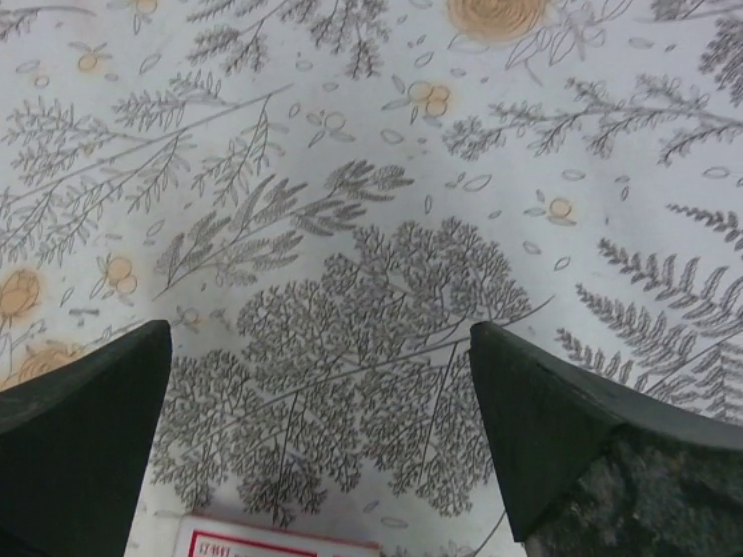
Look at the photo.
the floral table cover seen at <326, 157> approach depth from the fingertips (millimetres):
89
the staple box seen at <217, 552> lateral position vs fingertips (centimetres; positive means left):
3.4
